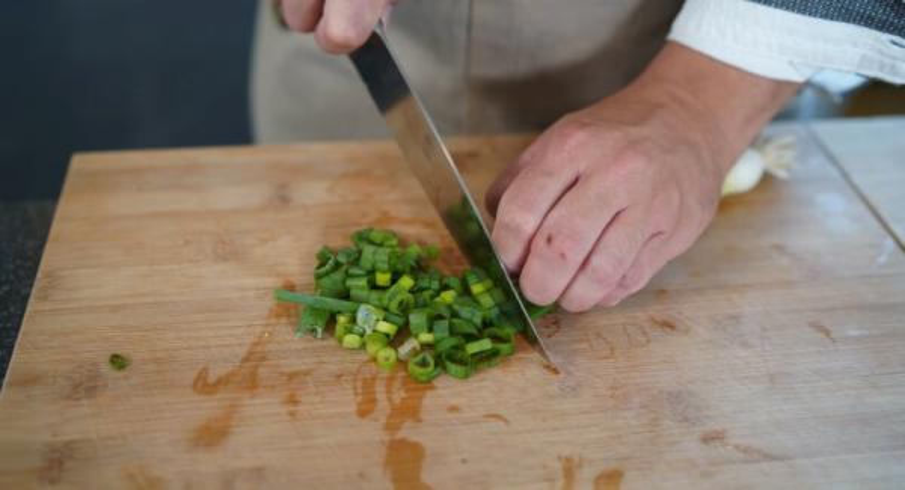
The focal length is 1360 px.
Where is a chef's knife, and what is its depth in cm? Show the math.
Pixel: (435, 168)
Endpoints: (365, 44), (549, 361)
Apparent size = √((549 − 365)² + (361 − 44)²) = 367 px
Actual size ≈ 17.5 cm
Depth = focal length × actual size ÷ apparent size = 1360 × 17.5 ÷ 367 = 64.9 cm
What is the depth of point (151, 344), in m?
0.604
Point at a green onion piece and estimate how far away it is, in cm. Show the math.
Pixel: (315, 300)
Endpoints: (273, 293), (356, 308)
Apparent size = √((356 − 273)² + (308 − 293)²) = 84 px
Actual size ≈ 3.8 cm
Depth = focal length × actual size ÷ apparent size = 1360 × 3.8 ÷ 84 = 61.5 cm
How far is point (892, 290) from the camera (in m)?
0.652
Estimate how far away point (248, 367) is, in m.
0.595
